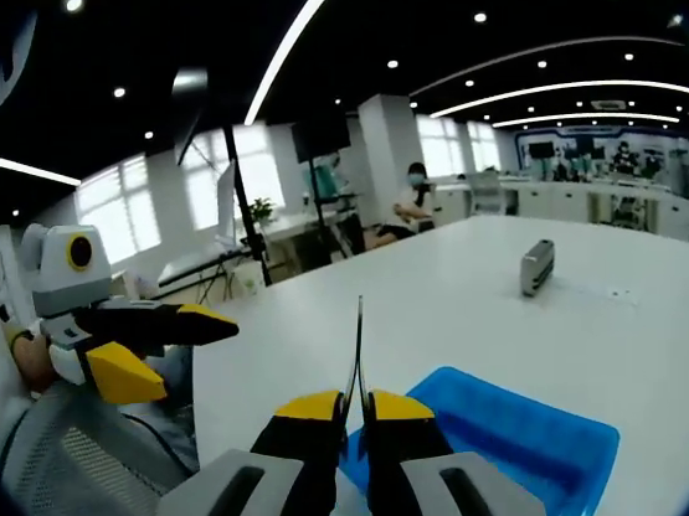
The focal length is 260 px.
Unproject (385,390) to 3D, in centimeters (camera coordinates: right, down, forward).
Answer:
(4.3, 14.0, 25.1)

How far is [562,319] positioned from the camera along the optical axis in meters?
0.262

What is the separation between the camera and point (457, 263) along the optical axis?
560mm

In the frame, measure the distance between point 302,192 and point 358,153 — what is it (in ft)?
4.268

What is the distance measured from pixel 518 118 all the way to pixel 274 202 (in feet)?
18.800

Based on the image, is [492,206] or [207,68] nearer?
[207,68]

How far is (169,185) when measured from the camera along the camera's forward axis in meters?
3.323

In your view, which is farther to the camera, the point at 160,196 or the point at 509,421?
the point at 160,196

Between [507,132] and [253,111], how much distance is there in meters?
5.945

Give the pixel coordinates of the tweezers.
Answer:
(358, 345)

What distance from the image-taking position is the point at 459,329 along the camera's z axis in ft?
1.060

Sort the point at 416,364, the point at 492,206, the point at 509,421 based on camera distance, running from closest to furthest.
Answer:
the point at 509,421, the point at 416,364, the point at 492,206

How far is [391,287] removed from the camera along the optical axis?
0.516 metres

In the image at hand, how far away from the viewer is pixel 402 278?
542mm

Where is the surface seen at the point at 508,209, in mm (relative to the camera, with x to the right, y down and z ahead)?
(1826, -561, 2487)

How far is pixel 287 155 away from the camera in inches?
164.07

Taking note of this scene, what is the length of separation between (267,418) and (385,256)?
1.859 ft

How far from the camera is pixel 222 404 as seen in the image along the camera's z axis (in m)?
0.258
